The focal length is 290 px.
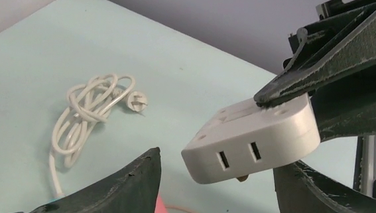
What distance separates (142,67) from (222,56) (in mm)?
176

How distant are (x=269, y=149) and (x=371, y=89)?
7.9 centimetres

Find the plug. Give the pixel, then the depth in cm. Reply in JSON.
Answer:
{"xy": [250, 137], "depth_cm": 10.1}

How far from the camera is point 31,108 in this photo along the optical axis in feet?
1.577

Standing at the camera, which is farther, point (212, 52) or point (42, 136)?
point (212, 52)

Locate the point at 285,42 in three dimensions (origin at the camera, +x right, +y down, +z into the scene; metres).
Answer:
(0.213, -0.141, 0.610)

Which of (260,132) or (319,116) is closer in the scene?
(260,132)

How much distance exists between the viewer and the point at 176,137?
18.87 inches

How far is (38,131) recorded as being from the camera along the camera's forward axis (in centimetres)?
45.6

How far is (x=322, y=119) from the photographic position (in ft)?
0.406

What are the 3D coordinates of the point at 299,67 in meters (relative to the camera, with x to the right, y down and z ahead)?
(0.057, -0.020, 0.141)

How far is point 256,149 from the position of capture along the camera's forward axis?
103mm

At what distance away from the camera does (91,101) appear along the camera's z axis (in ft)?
1.504

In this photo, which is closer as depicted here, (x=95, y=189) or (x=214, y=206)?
(x=95, y=189)

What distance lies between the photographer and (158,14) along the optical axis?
710mm

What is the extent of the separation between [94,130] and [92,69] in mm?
139

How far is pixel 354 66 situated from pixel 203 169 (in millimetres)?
79

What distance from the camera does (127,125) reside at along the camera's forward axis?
0.482 m
